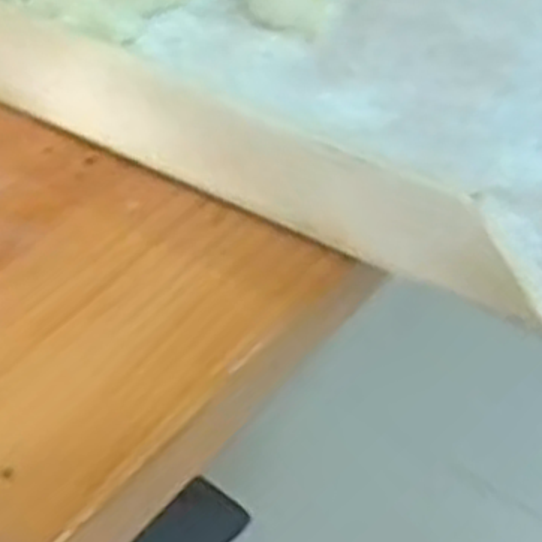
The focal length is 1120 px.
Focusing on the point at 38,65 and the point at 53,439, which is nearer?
the point at 53,439

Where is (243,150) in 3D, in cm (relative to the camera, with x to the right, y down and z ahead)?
(-1.0, -4.3, 40.5)

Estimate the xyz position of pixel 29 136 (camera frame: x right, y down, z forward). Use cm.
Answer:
(-9.5, -5.3, 43.5)

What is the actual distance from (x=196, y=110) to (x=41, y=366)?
0.11 metres

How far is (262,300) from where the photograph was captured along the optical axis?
0.39 m

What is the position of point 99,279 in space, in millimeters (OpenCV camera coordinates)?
(-59, 3, 387)

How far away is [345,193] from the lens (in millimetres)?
394

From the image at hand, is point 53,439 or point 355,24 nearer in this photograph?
point 53,439

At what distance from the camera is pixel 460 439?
5.829ft

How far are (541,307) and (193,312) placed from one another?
11.7 centimetres

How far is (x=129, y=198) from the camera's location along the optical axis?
1.377ft

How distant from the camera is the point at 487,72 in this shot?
1.701 feet

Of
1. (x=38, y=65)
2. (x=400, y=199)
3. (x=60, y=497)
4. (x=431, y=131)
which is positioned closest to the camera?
(x=60, y=497)

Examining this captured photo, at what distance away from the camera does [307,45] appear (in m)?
0.51

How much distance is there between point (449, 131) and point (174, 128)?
0.13 meters

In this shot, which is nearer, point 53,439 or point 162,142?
point 53,439

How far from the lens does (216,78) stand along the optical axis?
469 mm

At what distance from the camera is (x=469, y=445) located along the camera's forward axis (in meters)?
1.78

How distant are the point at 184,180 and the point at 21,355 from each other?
108mm

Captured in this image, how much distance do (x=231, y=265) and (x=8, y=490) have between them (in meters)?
0.12

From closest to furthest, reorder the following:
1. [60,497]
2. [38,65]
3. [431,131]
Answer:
[60,497], [38,65], [431,131]

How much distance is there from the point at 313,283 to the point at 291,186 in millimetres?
36

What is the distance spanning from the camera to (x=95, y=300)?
379mm
